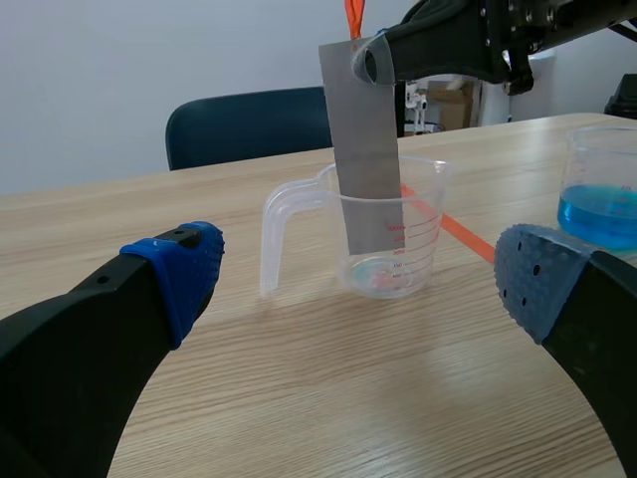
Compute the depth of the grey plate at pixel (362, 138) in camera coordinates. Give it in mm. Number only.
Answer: 243
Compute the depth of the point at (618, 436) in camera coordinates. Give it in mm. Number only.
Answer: 79
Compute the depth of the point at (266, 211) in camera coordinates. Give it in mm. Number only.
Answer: 275
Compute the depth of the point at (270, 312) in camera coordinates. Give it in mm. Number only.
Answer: 292
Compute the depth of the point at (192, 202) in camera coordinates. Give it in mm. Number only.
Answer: 492
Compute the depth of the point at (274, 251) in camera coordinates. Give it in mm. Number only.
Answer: 287
